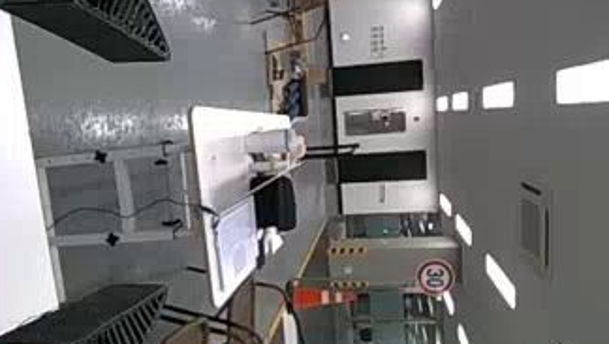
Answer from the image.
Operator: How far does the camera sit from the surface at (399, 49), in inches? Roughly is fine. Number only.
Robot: 350
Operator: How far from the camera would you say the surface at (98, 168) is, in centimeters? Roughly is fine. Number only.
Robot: 185
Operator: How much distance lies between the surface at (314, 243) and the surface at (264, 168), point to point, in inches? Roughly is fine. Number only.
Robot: 220
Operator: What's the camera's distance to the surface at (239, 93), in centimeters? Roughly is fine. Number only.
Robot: 365
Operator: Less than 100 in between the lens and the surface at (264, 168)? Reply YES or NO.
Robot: YES.
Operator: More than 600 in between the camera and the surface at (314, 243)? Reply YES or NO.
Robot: NO.
